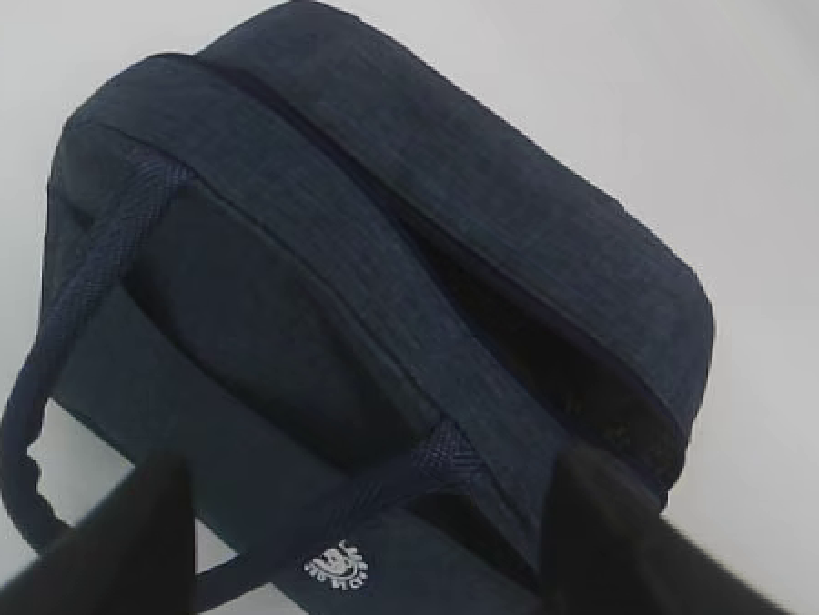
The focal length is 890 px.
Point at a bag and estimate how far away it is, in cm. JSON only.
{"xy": [326, 288], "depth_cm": 24.0}
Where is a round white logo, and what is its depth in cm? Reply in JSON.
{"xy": [343, 568], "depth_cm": 32.9}
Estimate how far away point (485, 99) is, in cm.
54.7
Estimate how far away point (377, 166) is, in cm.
29.0
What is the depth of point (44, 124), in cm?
46.8
